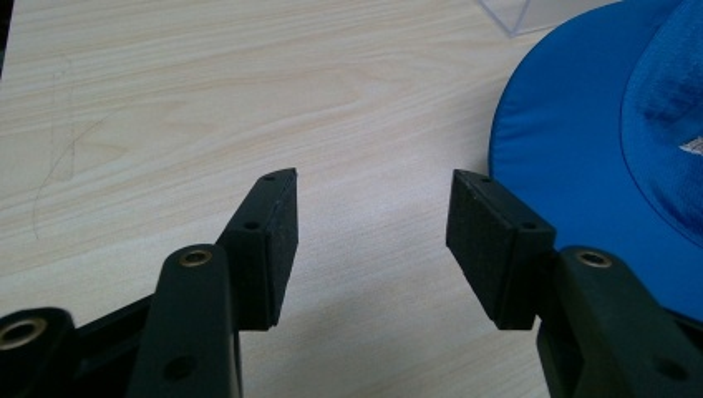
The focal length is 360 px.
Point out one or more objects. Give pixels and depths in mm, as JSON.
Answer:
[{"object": "blue cap", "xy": [582, 150], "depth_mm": 154}]

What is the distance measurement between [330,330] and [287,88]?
0.126 meters

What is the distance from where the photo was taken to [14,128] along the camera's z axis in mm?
173

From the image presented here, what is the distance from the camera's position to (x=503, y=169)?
0.148m

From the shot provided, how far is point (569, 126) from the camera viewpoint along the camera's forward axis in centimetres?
15.3

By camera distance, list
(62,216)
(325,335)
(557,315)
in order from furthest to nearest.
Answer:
(62,216) > (325,335) > (557,315)

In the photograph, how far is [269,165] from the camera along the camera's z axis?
16.6cm

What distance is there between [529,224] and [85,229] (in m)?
0.164

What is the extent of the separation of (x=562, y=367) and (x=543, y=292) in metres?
0.016

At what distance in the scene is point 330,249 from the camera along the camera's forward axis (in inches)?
5.73

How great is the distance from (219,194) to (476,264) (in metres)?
0.112

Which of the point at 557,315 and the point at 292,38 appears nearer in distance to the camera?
the point at 557,315

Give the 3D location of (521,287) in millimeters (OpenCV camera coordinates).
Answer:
(38, 20, 80)

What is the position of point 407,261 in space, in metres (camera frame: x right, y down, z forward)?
(0.022, 0.025, 0.144)

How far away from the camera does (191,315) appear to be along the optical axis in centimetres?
5.8

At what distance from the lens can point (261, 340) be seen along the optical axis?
0.127 meters

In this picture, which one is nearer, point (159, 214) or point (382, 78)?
point (159, 214)

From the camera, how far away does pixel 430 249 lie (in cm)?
14.7
